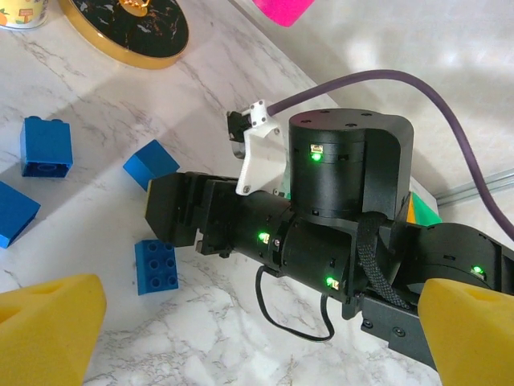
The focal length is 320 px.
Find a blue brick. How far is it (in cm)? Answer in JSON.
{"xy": [46, 157], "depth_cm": 24.7}
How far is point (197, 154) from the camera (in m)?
0.389
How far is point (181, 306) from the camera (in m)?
0.310
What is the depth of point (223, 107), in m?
0.451
